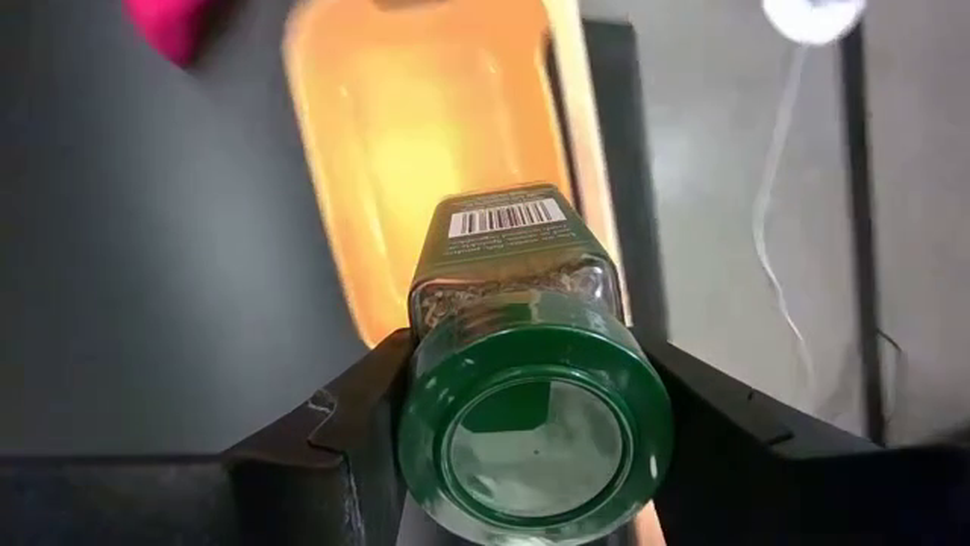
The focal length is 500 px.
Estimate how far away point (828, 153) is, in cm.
125.3
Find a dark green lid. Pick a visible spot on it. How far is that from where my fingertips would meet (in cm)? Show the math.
Where the fingertips would meet: pixel (534, 356), depth: about 10.9 cm
Dark green lid: pixel (537, 433), depth: about 7.5 cm
Forward = object depth - fingertip depth = 7.5 - 10.9 = -3.4 cm
Right of the fingertips: about -0.3 cm
Down from the fingertips: about 0.6 cm
Straight-line distance = sqrt(forward^2 + right^2 + down^2) = sqrt((-3.4)^2 + (-0.3)^2 + 0.6^2) = 3.5 cm
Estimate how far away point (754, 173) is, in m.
1.217
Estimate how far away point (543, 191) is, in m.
0.145
